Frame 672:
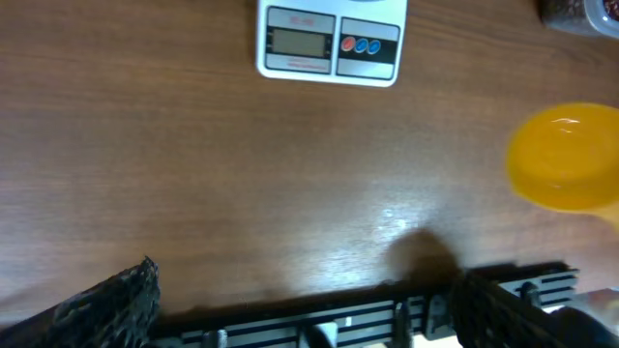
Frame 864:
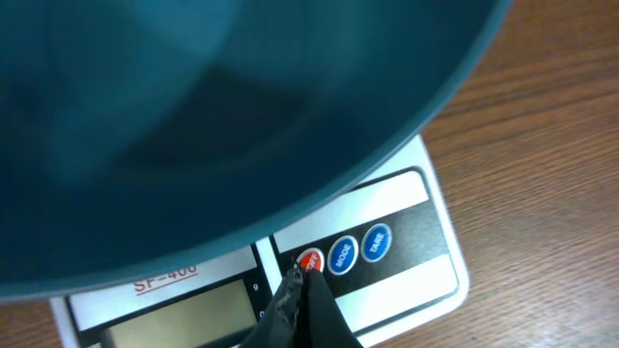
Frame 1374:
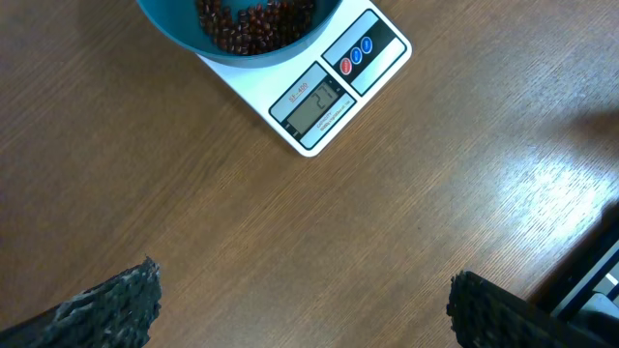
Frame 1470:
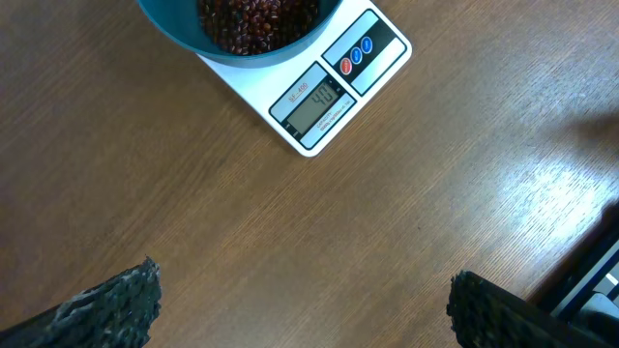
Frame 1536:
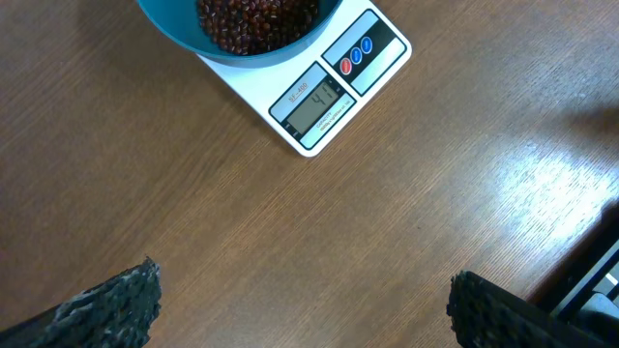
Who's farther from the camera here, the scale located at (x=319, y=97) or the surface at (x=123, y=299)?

the scale located at (x=319, y=97)

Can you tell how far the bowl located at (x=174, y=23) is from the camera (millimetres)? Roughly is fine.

254 millimeters

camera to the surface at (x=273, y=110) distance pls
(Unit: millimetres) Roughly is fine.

299 millimeters

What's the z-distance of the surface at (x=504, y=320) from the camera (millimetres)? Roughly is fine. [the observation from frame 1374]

74 millimeters

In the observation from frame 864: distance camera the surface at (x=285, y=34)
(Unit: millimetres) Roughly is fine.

115 millimeters

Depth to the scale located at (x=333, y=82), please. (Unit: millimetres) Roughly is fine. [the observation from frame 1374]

302 millimeters

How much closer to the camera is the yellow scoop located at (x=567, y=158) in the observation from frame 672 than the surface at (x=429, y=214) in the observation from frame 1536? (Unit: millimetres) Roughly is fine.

119 millimeters

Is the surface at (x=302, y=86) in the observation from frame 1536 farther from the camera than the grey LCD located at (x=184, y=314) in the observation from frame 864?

yes

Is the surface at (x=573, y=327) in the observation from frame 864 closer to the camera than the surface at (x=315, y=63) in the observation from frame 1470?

yes

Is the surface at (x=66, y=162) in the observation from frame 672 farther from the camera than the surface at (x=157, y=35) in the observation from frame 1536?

no

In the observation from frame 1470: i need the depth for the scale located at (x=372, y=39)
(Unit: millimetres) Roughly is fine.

303 millimeters

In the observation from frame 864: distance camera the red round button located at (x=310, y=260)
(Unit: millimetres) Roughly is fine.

122 millimeters

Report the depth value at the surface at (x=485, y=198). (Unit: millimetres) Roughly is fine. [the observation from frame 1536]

315 millimeters

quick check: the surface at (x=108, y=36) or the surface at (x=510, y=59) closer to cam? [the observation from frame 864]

the surface at (x=108, y=36)

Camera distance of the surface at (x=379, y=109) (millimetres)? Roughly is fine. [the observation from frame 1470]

319 millimeters

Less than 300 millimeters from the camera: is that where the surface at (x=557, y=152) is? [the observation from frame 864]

yes

